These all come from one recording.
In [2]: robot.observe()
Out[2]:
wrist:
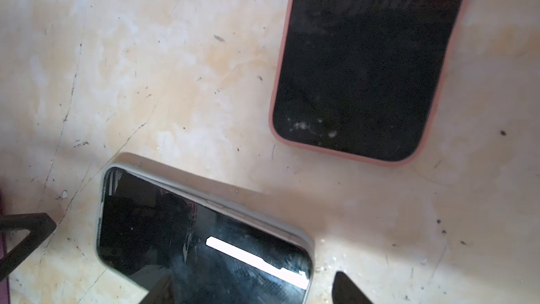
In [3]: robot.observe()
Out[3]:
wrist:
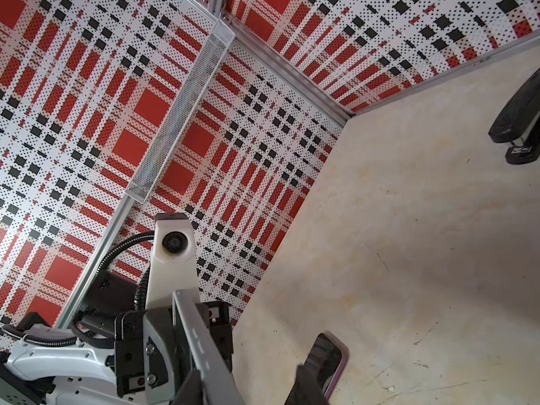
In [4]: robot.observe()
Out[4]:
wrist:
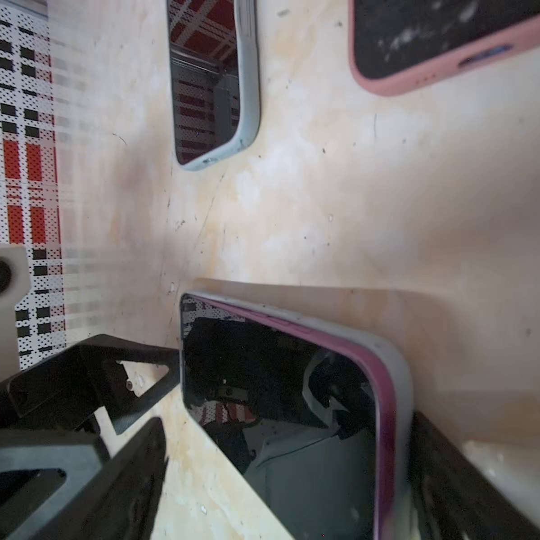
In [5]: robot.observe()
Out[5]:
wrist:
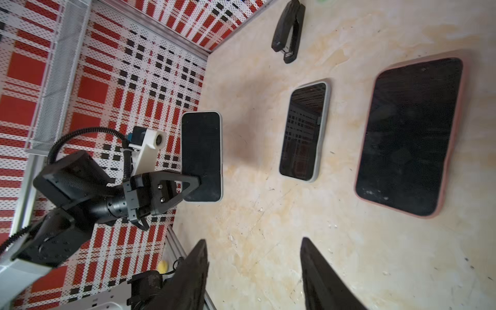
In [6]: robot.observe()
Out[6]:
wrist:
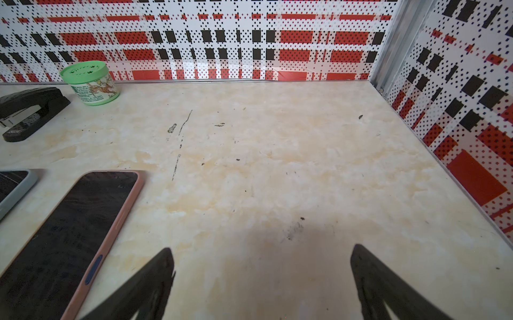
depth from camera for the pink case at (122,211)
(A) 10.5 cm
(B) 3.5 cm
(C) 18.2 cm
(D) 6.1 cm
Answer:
C
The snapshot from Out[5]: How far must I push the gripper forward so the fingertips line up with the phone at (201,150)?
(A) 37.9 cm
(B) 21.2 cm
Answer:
B
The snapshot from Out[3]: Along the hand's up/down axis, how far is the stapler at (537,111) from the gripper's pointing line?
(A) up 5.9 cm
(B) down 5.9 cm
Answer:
A
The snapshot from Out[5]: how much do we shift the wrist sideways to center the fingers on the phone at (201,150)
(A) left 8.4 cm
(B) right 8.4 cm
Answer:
A
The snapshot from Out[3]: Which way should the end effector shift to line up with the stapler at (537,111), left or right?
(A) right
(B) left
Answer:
A
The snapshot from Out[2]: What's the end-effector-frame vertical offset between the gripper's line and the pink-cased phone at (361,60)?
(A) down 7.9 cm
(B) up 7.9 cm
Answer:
B
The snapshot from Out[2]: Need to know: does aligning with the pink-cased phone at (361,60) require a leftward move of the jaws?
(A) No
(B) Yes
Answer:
A
